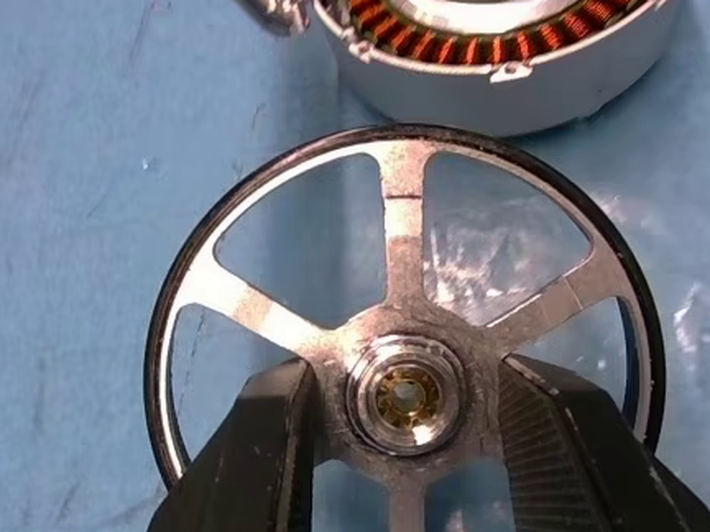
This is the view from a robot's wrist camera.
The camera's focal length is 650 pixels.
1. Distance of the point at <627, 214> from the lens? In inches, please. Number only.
5.9
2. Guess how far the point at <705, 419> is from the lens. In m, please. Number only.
0.126
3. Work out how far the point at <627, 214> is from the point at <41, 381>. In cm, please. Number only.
15.7
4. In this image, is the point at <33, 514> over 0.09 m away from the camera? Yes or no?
Yes.
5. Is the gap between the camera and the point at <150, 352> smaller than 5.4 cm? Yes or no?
No.
